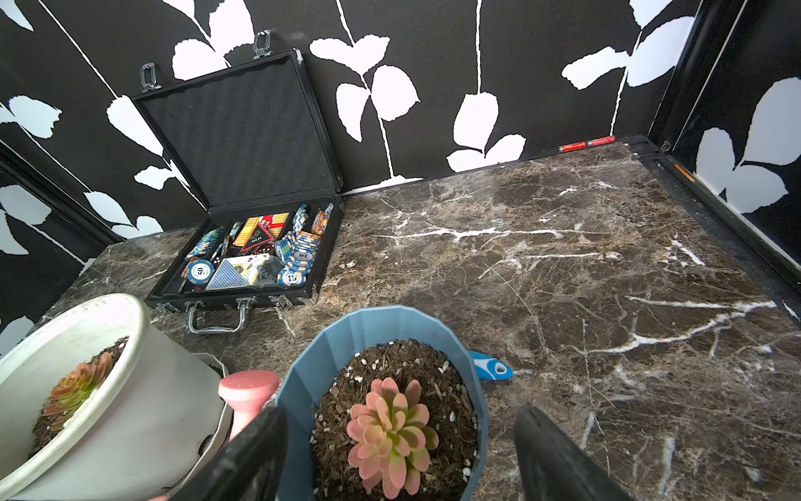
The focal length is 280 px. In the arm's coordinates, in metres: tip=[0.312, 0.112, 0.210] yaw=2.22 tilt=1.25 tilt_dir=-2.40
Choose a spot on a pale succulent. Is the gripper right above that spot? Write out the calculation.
Pale succulent: at (388, 428)
Where the gripper would land: (445, 478)
Gap right in the picture ≈ -0.031 m
Gap up in the picture ≈ 0.022 m
Picture right, in the arm's axes = (cos(yaw), sin(yaw)) = (cos(2.22), sin(2.22)) = (-0.605, 0.797)
Picture up, in the arm's axes = (-sin(yaw), cos(yaw)) = (-0.797, -0.605)
Move = gap right × picture right + gap up × picture up = -0.031 × (-0.605, 0.797) + 0.022 × (-0.797, -0.605) = (0.001, -0.038) m
New position = tip + move = (0.312, 0.112) + (0.001, -0.038) = (0.313, 0.074) m
Length of the move = √(0.001² + (-0.038)²) = 0.038 m
Lined up (within 0.02 m)? 0.038 ≥ 0.02, so no
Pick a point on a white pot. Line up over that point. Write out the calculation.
White pot: at (126, 447)
Where the gripper would land: (445, 478)
Gap right in the picture ≈ -0.262 m
Gap up in the picture ≈ 0.024 m
Picture right, in the arm's axes = (cos(yaw), sin(yaw)) = (cos(2.22), sin(2.22)) = (-0.605, 0.797)
Picture up, in the arm's axes = (-sin(yaw), cos(yaw)) = (-0.797, -0.605)
Move = gap right × picture right + gap up × picture up = -0.262 × (-0.605, 0.797) + 0.024 × (-0.797, -0.605) = (0.139, -0.223) m
New position = tip + move = (0.312, 0.112) + (0.139, -0.223) = (0.451, -0.111) m
Length of the move = √(0.139² + (-0.223)²) = 0.263 m
Lined up before moving (within 0.02 m)? 0.263 ≥ 0.02, so no
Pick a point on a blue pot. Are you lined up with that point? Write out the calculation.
Blue pot: at (368, 327)
Where the gripper would land: (445, 478)
Gap right in the picture ≈ -0.049 m
Gap up in the picture ≈ 0.091 m
Picture right, in the arm's axes = (cos(yaw), sin(yaw)) = (cos(2.22), sin(2.22)) = (-0.605, 0.797)
Picture up, in the arm's axes = (-sin(yaw), cos(yaw)) = (-0.797, -0.605)
Move = gap right × picture right + gap up × picture up = -0.049 × (-0.605, 0.797) + 0.091 × (-0.797, -0.605) = (-0.043, -0.094) m
New position = tip + move = (0.312, 0.112) + (-0.043, -0.094) = (0.269, 0.018) m
Length of the move = √((-0.043)² + (-0.094)²) = 0.103 m
Lined up (within 0.02 m)? 0.103 ≥ 0.02, so no
